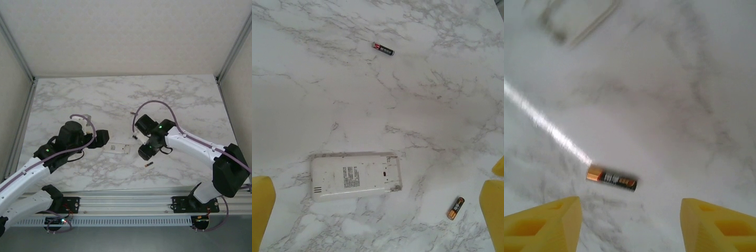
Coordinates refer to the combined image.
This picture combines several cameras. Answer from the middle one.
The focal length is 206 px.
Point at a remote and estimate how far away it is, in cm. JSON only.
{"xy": [353, 177], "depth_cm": 26.0}
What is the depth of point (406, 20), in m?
0.439
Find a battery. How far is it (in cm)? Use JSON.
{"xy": [383, 49], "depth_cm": 36.8}
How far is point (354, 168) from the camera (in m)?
0.265
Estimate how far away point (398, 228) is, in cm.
28.5
